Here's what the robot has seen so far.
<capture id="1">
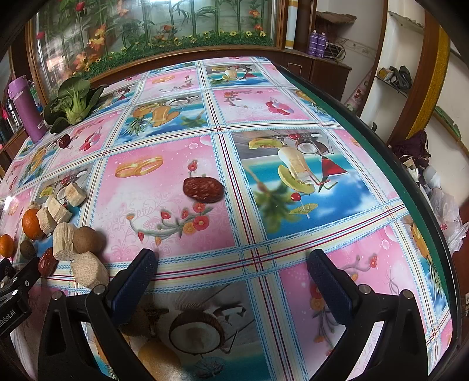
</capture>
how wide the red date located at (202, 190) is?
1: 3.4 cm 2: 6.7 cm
1: 3.4 cm

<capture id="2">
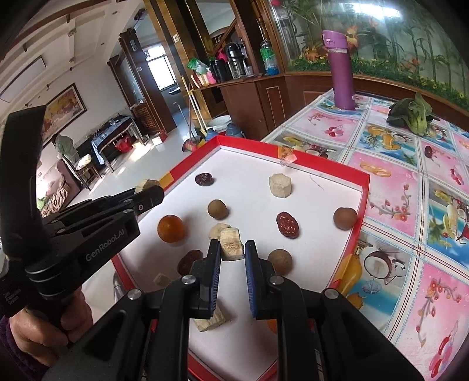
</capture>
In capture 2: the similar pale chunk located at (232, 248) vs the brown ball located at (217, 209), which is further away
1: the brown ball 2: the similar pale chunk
1: the brown ball

